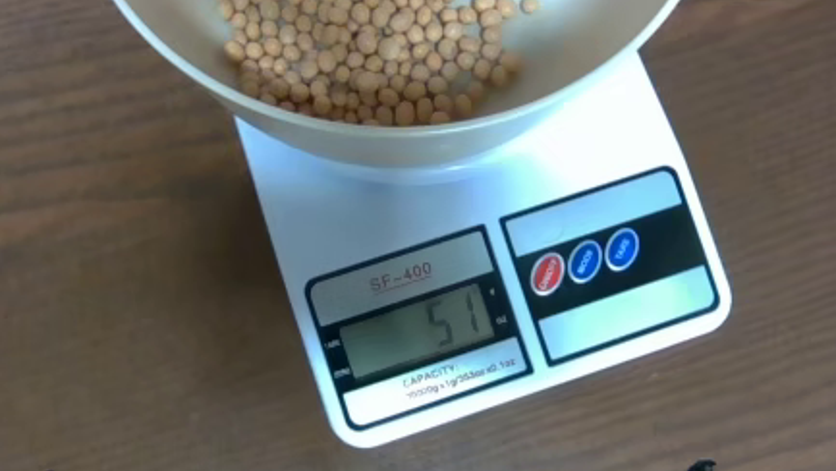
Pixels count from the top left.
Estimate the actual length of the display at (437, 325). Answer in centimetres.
5.1 centimetres

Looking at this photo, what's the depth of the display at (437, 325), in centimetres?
22.0 centimetres

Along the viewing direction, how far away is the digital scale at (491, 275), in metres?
0.222 metres

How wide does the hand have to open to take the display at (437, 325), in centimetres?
1.9 centimetres

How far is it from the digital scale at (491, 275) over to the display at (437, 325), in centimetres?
2.6 centimetres

